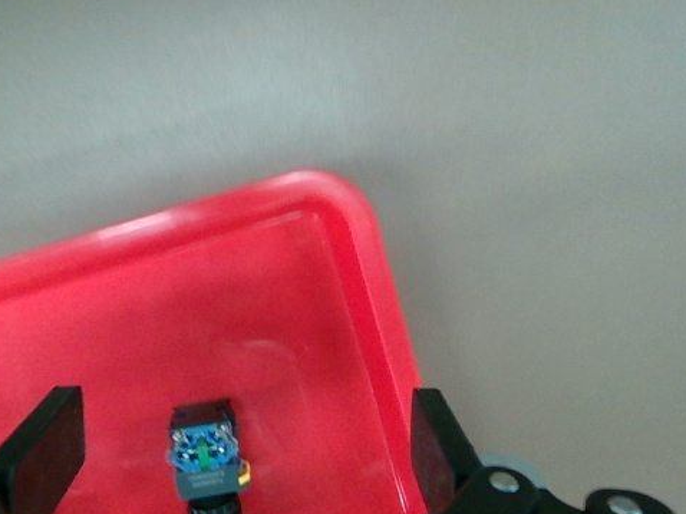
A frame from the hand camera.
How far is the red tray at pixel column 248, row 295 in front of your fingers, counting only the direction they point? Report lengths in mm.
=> It's 146 mm.
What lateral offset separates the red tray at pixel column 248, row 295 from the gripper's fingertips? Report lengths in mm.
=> 10 mm to the left.
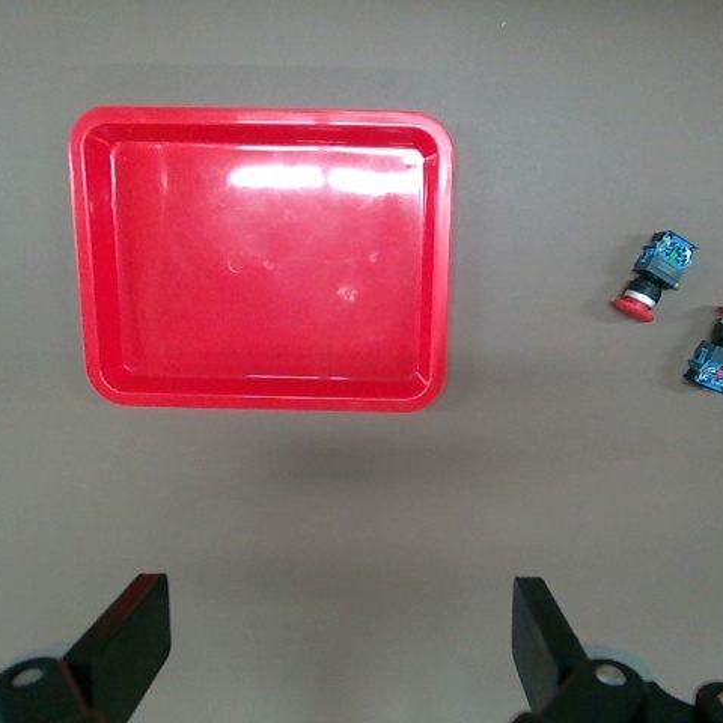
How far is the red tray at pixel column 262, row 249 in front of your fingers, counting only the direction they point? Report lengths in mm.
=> It's 391 mm.
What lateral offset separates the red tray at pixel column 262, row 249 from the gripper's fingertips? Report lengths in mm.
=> 99 mm to the left.
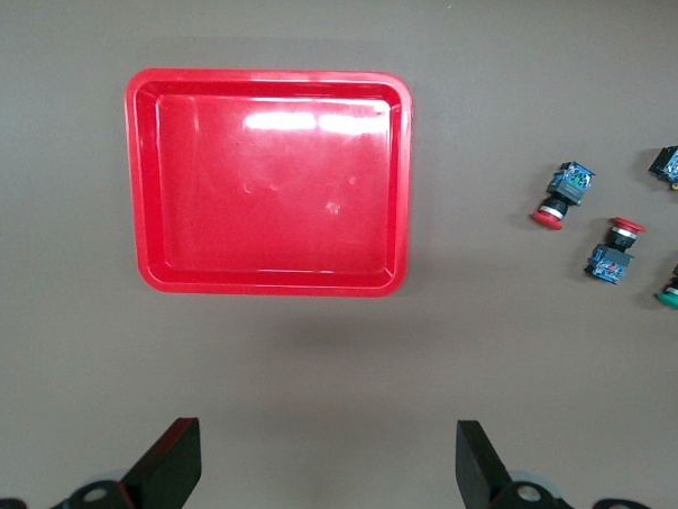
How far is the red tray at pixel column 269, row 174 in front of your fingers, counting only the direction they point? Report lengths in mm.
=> It's 389 mm.
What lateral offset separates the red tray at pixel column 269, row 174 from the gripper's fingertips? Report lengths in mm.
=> 98 mm to the left.
